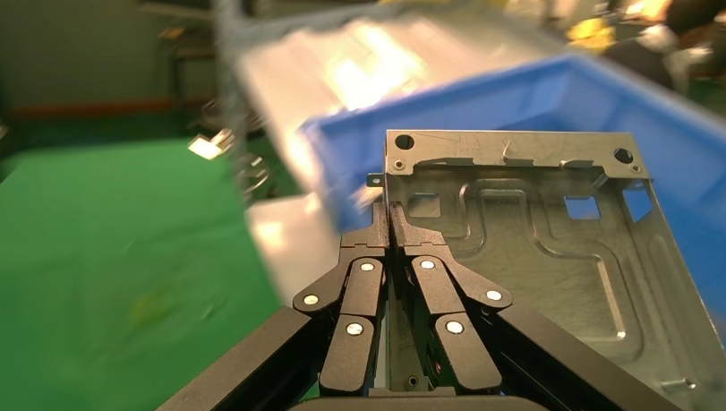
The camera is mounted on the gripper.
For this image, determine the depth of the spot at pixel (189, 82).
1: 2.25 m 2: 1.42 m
1

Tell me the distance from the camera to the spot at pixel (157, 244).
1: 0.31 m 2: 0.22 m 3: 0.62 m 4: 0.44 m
3

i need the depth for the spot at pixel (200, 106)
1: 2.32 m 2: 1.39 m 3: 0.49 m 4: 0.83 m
1

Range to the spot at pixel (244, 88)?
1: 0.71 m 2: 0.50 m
2

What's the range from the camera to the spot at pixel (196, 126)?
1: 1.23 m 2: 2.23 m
2

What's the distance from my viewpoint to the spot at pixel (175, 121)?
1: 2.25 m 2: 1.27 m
1

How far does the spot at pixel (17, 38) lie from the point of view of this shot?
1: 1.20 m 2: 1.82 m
2

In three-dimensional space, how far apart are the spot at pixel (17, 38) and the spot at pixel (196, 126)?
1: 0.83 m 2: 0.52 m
1

